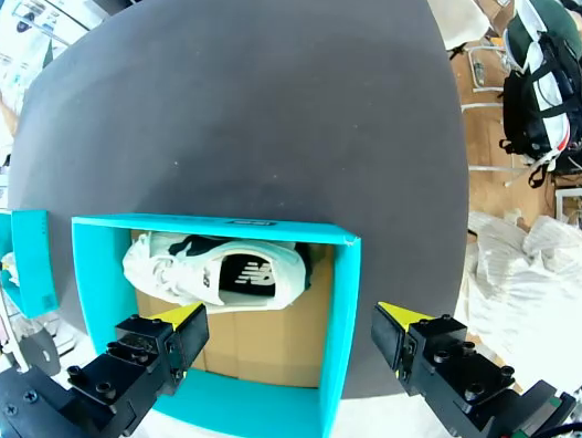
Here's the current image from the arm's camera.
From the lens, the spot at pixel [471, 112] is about 98.7 centimetres away.
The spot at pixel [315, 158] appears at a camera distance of 33.2 centimetres.
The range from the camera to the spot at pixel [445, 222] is 32.0 centimetres.
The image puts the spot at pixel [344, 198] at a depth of 33.1 centimetres.
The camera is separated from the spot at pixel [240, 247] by 25.5 centimetres.
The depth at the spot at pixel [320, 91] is 32.7 centimetres.
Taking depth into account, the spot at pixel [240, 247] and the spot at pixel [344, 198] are 16.5 centimetres apart.
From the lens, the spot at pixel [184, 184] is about 34.9 centimetres away.
